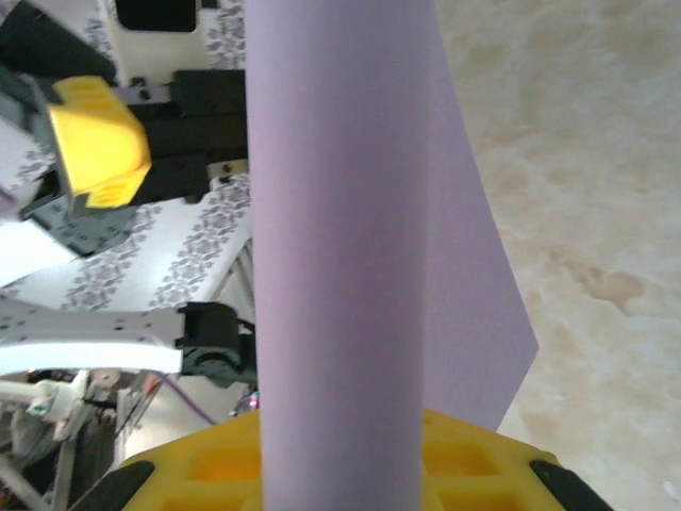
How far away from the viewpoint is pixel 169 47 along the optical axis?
0.226 meters

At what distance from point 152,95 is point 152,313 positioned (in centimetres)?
31.3

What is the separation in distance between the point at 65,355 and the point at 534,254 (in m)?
0.471

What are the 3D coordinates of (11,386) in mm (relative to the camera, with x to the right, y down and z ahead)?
(-933, 359, 1172)

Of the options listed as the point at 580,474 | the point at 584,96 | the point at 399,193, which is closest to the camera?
the point at 399,193

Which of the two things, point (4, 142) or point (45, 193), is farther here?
point (4, 142)

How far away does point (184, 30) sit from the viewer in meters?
0.224

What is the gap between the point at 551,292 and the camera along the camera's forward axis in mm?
335

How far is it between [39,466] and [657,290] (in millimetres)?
3941

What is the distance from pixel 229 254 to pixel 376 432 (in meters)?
0.804

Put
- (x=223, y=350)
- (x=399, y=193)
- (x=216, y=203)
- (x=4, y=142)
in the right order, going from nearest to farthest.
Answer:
(x=399, y=193), (x=223, y=350), (x=4, y=142), (x=216, y=203)

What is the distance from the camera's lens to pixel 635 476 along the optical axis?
0.254 m

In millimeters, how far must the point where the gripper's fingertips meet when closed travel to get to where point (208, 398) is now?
685

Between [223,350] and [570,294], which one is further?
[223,350]

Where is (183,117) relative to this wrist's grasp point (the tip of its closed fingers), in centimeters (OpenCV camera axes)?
(-8.8, -11.5, 13.8)

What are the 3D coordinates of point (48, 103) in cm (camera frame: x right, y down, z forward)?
(-11.0, -5.9, 15.6)

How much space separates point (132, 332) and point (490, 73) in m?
0.496

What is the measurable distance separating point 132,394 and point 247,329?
61.2 centimetres

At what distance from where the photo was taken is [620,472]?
0.260 metres

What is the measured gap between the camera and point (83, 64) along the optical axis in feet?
0.858

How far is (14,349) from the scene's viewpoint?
41.1 centimetres

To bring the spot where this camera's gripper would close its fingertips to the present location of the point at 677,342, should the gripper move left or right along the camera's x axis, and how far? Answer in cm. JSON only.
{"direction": "right", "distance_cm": 21.3}

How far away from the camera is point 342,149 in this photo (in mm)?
43

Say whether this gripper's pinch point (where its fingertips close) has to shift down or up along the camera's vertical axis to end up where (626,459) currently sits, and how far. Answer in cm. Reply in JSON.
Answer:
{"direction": "down", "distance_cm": 9.0}

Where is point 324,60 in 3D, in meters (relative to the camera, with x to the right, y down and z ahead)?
(-0.002, -0.020, 0.042)

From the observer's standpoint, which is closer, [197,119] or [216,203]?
[197,119]

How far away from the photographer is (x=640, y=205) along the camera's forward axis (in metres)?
0.308
